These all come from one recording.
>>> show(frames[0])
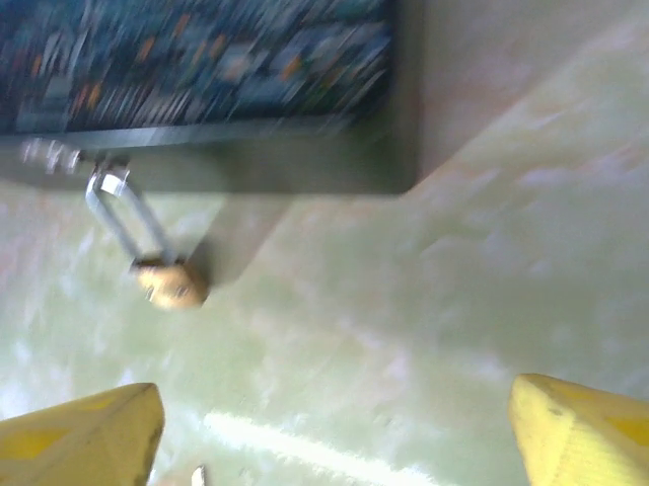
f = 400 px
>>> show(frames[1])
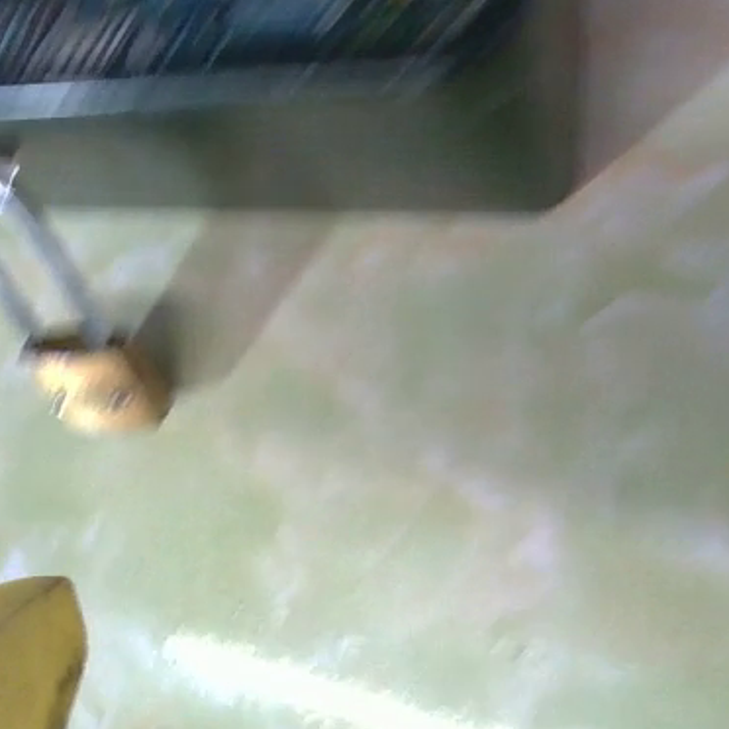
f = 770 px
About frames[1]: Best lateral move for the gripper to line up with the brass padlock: left.
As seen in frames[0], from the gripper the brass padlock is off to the left.
